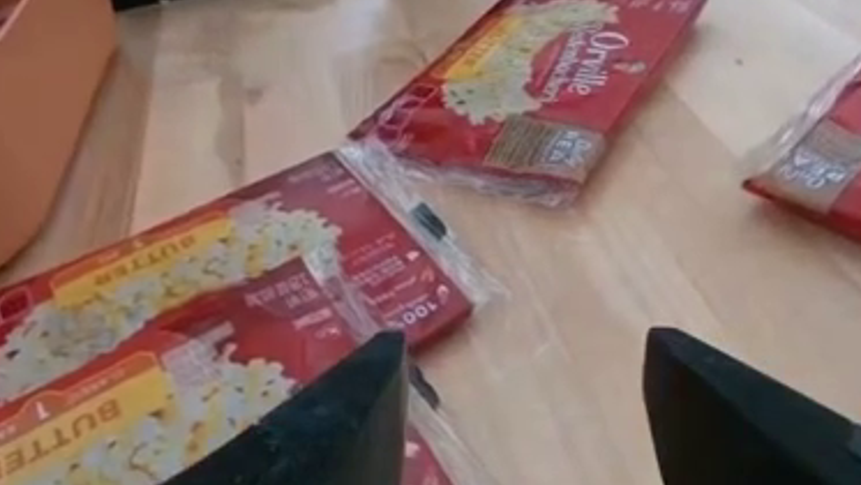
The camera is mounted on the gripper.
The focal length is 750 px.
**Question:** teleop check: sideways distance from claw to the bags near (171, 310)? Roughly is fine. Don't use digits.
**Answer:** Ninety-eight millimetres to the left.

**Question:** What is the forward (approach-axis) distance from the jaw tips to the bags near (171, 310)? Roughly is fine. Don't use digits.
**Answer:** One hundred twelve millimetres.

